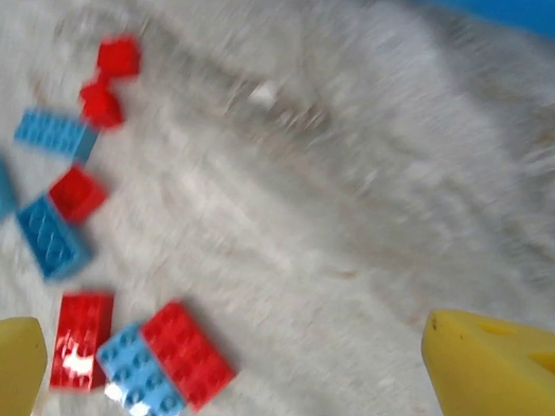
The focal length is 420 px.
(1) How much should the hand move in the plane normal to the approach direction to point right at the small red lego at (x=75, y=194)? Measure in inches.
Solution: Aligning the claw with the small red lego at (x=75, y=194) in the gripper frame takes 4.6 inches left and 2.9 inches down.
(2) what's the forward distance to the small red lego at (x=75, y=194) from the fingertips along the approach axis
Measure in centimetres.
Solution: Something like 20.9 centimetres.
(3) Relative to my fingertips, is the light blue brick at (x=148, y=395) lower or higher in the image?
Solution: The light blue brick at (x=148, y=395) is lower in the image.
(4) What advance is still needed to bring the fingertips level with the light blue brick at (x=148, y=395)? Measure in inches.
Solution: Around 4.3 inches to go.
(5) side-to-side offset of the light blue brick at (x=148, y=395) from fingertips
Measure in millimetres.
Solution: It comes to 52 millimetres left.
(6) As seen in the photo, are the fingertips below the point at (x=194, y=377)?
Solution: No.
